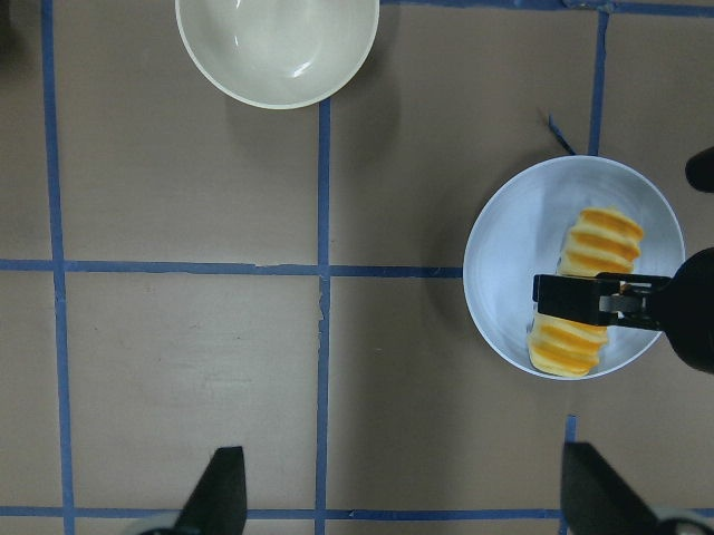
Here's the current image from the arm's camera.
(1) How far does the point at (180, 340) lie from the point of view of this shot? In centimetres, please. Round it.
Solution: Approx. 48 cm.
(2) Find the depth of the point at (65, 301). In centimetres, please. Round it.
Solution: Approx. 47 cm.
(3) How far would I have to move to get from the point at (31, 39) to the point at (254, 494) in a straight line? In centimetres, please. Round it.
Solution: Approx. 46 cm.
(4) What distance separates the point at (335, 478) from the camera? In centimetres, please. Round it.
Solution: Approx. 50 cm.
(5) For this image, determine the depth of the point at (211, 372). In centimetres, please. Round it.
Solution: Approx. 49 cm.
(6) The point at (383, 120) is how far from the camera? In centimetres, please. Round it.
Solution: Approx. 47 cm.
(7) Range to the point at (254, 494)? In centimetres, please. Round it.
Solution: Approx. 50 cm.
